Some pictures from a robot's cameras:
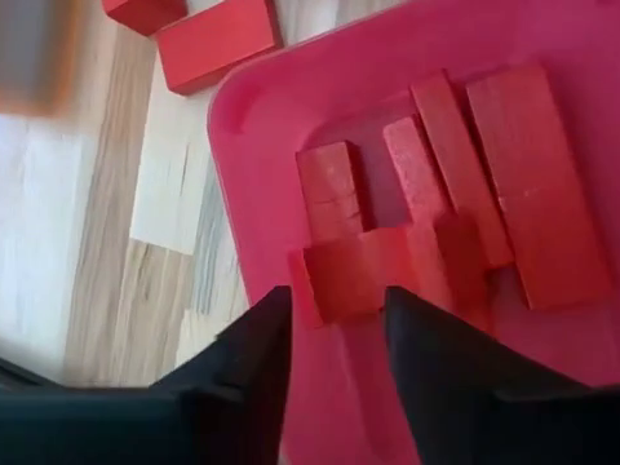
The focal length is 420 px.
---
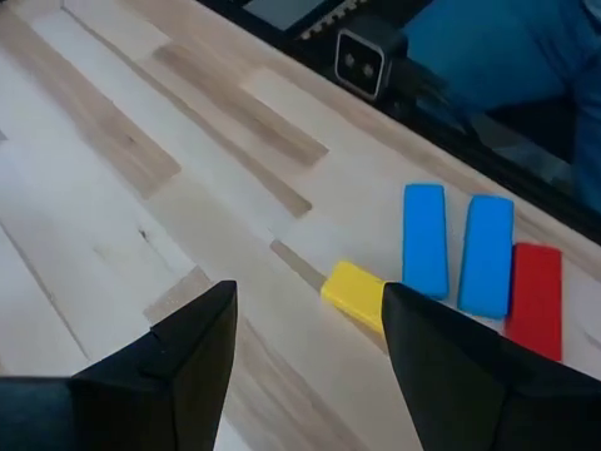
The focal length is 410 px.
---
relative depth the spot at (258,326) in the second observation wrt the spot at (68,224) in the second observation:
-5 centimeters
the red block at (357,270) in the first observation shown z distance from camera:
15 centimeters
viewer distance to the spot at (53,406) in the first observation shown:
3 centimeters
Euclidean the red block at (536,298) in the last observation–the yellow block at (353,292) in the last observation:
10 centimeters
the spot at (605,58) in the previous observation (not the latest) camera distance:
16 centimeters
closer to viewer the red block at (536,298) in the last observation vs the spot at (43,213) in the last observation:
The red block at (536,298) in the last observation
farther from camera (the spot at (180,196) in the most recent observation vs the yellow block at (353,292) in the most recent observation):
The spot at (180,196) in the most recent observation
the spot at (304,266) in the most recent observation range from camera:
27 centimeters
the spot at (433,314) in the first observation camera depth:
9 centimeters
